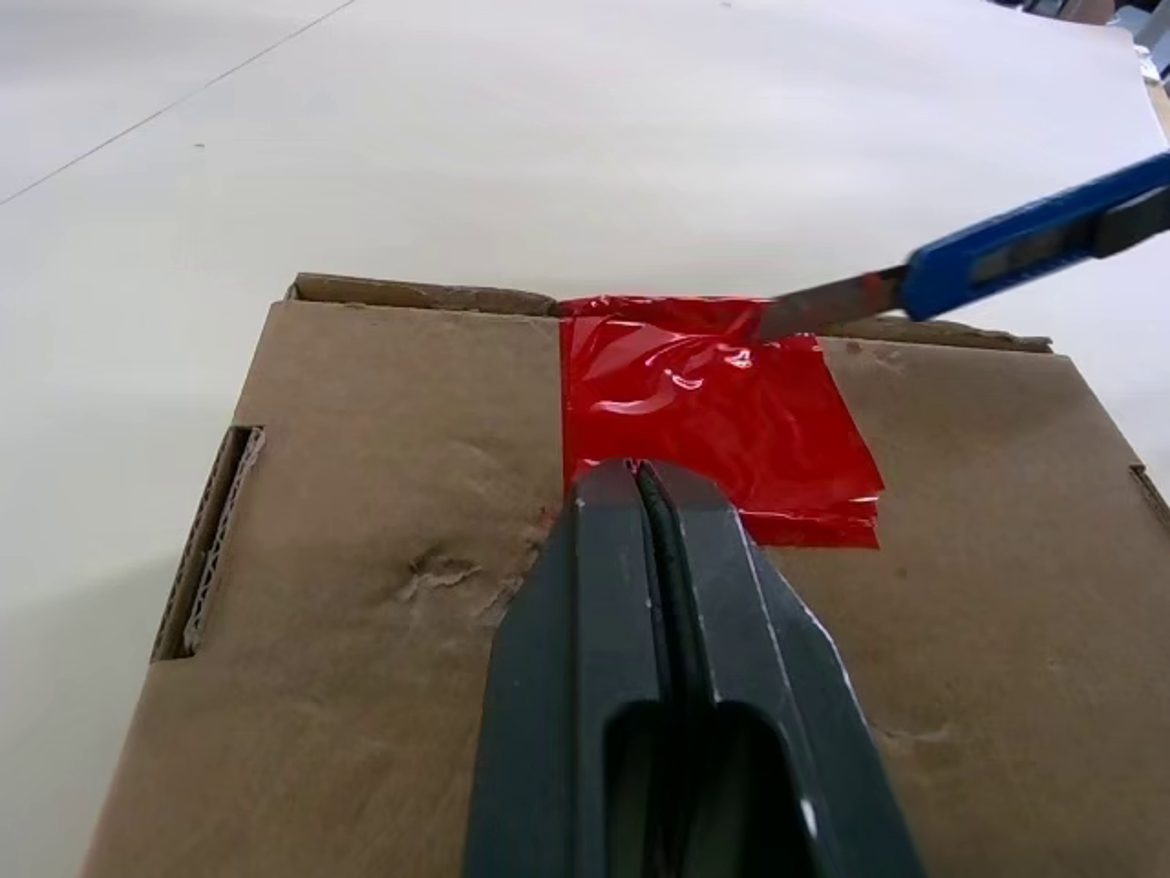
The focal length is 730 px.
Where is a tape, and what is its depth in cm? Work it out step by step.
Pixel: (724, 414)
Opposite edges: (563, 418), (854, 424)
Apparent size = √((854 − 563)² + (424 − 418)²) = 291 px
Actual size ≈ 5.2 cm
Depth = focal length × actual size ÷ apparent size = 730 × 5.2 ÷ 291 = 13.0 cm
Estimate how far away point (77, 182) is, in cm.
23.4
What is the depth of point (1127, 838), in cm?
8.8
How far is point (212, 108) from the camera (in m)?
0.269
